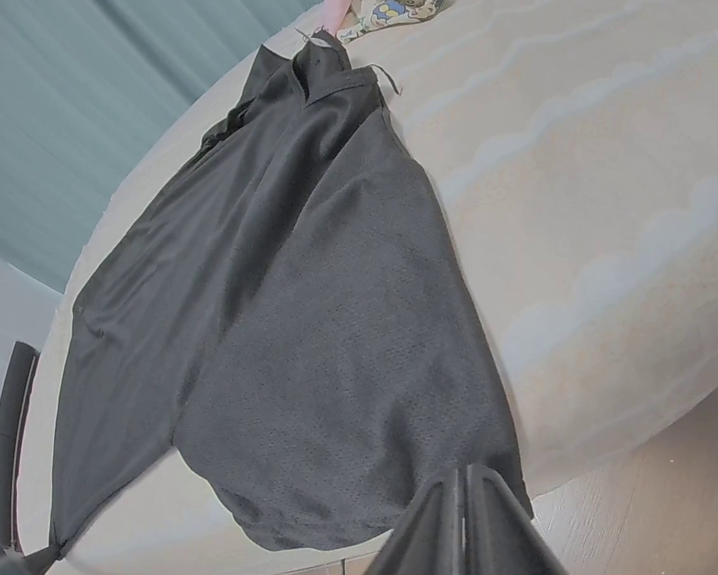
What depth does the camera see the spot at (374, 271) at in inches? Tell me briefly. I'd say 5.2 inches.
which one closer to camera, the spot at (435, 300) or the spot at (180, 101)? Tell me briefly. The spot at (435, 300), I think.
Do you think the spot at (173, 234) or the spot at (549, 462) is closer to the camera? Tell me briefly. The spot at (549, 462), it seems.
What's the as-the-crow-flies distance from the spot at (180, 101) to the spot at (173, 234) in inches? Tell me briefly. It comes to 61.8 inches.
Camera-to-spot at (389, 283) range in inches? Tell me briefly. Maybe 4.9 inches.
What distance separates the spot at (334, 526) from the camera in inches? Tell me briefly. Maybe 4.4 inches.
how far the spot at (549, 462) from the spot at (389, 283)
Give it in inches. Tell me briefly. It's about 4.0 inches.
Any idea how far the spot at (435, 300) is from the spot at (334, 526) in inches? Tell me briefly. Approximately 3.8 inches.
